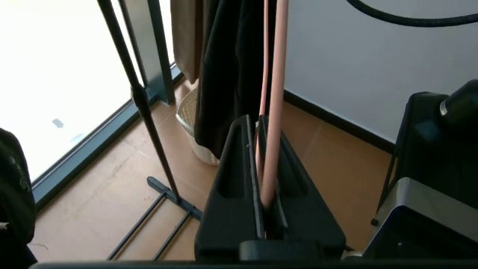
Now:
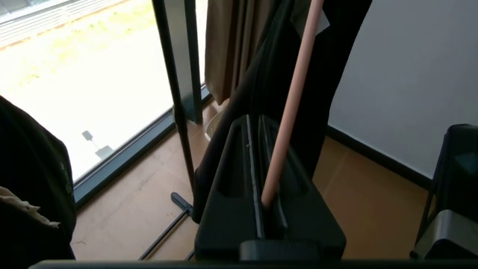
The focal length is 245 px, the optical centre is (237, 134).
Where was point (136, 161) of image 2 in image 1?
[107, 147]
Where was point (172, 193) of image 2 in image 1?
[148, 177]
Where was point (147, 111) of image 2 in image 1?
[115, 94]
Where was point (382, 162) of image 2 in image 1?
[355, 132]
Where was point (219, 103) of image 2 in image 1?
[192, 82]
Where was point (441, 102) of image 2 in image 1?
[407, 71]
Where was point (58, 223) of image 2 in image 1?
[6, 224]
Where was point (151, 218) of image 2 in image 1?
[128, 204]
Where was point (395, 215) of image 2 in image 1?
[366, 182]
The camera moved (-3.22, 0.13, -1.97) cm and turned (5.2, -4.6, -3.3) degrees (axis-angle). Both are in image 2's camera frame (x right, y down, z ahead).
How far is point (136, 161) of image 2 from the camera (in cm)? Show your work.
Match in image 1: (107, 147)
Lens distortion: small
Without the rotation = (107, 147) rotated by (-5.2, 4.6, 3.3) degrees = (129, 162)
Parallax in x = 129 - 136 = -7 px, too small to triangulate
Depth ~ 143.7 cm
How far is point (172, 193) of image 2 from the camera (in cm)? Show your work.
Match in image 1: (148, 177)
Lens distortion: small
Without the rotation = (148, 177) rotated by (-5.2, 4.6, 3.3) degrees = (165, 194)
Parallax in x = 165 - 172 = -7 px, too small to triangulate
Depth ~ 130.0 cm
